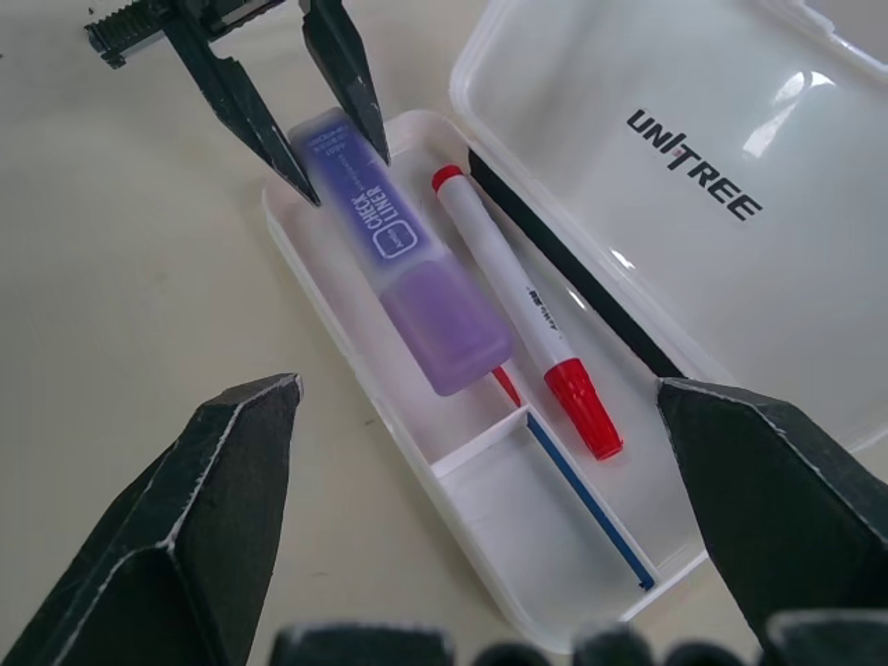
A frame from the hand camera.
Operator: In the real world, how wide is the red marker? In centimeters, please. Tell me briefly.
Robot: I'd estimate 1.2 centimeters.
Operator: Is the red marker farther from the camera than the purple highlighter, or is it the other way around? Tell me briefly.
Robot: It would be the red marker.
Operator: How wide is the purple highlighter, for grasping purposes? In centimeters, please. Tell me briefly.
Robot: It measures about 2.5 centimeters.
